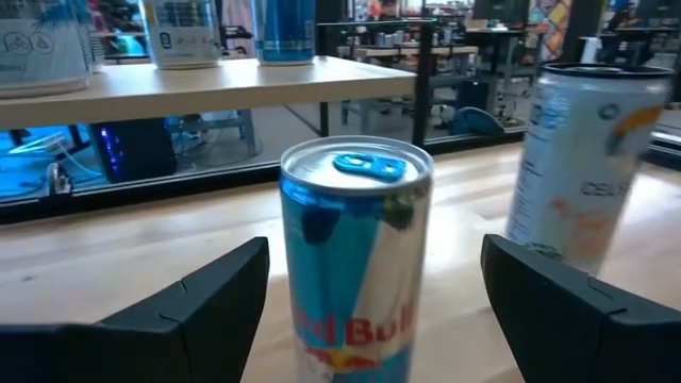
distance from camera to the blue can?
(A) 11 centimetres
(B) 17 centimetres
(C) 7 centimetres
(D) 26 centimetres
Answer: A
